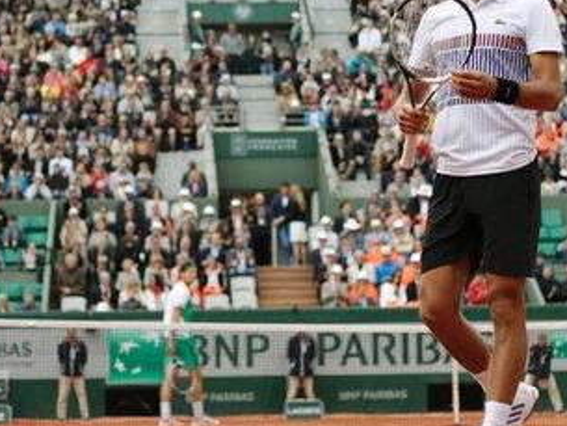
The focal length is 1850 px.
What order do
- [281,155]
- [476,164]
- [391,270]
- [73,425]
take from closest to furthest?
[476,164] → [73,425] → [391,270] → [281,155]

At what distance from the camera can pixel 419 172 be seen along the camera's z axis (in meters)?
32.9

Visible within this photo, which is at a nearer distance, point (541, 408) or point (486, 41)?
point (486, 41)

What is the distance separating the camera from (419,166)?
109 feet

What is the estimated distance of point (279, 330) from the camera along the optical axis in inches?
984

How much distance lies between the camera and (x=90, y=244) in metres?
29.7

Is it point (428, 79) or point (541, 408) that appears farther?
point (541, 408)

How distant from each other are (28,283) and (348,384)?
6222 mm

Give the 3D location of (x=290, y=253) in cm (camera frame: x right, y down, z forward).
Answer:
(13, 71, 3215)

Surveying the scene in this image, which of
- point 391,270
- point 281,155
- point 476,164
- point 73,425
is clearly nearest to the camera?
point 476,164

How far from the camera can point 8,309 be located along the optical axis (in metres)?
27.7

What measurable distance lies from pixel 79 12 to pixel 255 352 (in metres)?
15.8

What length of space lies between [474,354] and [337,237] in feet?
73.3

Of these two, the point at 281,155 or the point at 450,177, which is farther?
the point at 281,155

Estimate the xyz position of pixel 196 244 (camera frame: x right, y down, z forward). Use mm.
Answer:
(-1427, 517, 30279)

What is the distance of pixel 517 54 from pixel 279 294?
22684mm

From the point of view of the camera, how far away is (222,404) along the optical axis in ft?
84.3

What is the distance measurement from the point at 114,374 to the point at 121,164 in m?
8.26

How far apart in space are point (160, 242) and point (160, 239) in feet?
0.32

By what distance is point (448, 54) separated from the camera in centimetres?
840

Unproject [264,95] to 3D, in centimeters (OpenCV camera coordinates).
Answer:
(-37, -236, 3733)

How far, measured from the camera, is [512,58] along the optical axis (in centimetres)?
824

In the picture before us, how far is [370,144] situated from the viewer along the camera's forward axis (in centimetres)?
3434
